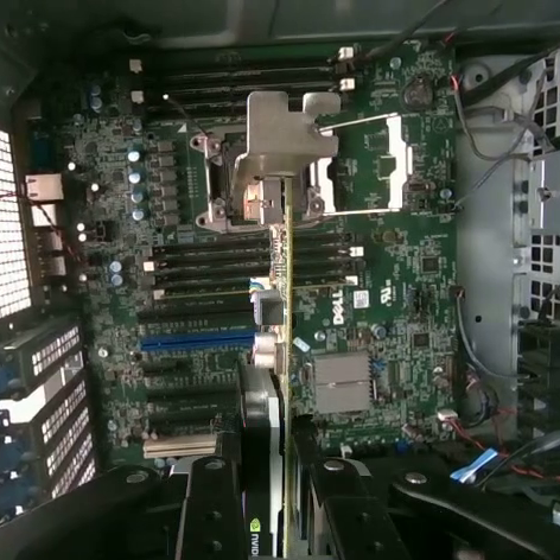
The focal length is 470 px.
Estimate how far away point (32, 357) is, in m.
0.257
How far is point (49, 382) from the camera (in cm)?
28.0
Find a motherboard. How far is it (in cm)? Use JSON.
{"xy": [171, 249], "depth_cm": 34.1}
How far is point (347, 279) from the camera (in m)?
0.333
